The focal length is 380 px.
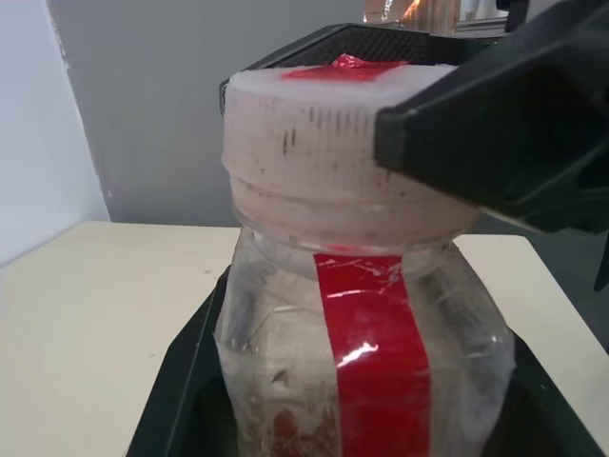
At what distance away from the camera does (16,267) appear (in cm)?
57.1

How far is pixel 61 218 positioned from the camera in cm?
67.4

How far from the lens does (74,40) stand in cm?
64.2

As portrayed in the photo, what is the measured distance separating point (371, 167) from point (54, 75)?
77.4 centimetres

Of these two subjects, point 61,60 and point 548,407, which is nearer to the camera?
point 548,407

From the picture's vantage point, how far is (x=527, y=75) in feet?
0.189

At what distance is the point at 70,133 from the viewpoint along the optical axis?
0.684 meters

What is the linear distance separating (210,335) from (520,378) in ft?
0.173

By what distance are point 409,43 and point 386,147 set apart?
0.058 metres

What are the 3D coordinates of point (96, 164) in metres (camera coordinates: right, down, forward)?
(-0.413, -0.136, 0.745)

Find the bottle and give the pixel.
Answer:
(370, 362)

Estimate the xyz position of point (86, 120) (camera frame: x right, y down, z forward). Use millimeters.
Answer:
(-413, -212, 706)

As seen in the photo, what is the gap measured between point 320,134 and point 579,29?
4.3cm

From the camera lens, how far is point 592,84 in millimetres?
57

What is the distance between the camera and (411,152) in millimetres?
55

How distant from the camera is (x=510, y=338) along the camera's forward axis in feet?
0.213

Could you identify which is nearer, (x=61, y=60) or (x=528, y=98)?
(x=528, y=98)

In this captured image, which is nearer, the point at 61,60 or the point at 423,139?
the point at 423,139
